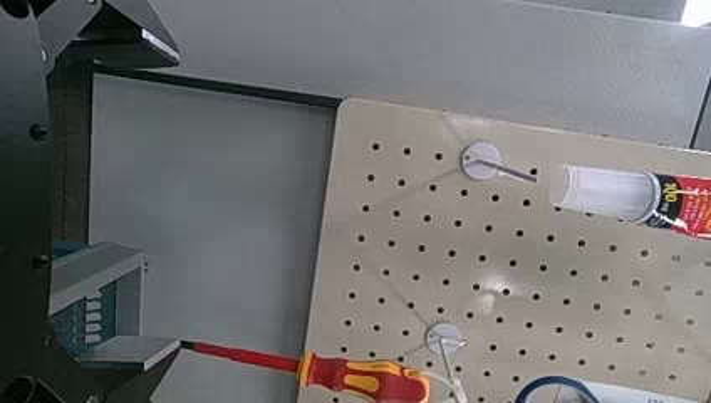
**How far off is point [492, 185] from whoever took this picture? Tell me briefly.**
Estimated at 330mm.

**Which is nearest the camera out of point [108, 244] and point [197, 31]? Answer in a sentence.**
Point [108, 244] is nearer the lens.

**I'm wondering how far point [492, 185] is from point [215, 192]. Answer in a sentence.**
That's roughly 273mm.

